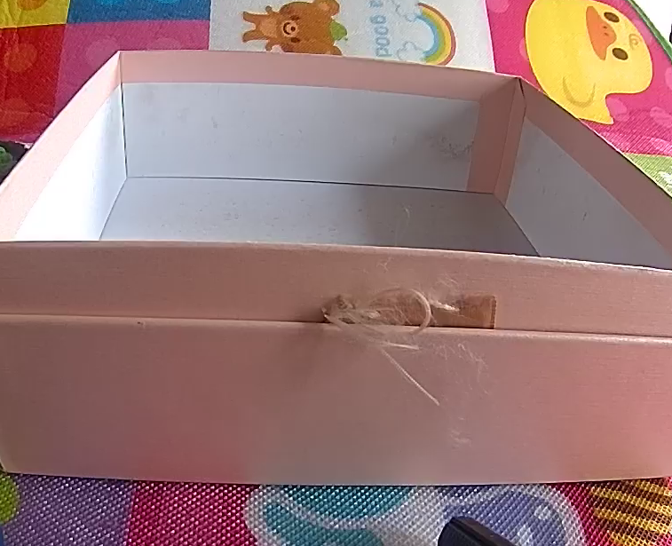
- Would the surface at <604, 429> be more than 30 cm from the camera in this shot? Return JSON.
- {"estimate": false}
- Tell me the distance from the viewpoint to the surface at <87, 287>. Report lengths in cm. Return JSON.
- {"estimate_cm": 12.7}
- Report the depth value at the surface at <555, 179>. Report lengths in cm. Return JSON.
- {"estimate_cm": 27.3}
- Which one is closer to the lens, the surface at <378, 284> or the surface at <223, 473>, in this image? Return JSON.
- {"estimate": "surface at <378, 284>"}
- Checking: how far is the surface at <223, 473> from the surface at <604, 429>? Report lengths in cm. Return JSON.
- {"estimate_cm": 10.1}
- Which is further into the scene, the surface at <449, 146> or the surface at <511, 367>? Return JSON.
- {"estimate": "surface at <449, 146>"}
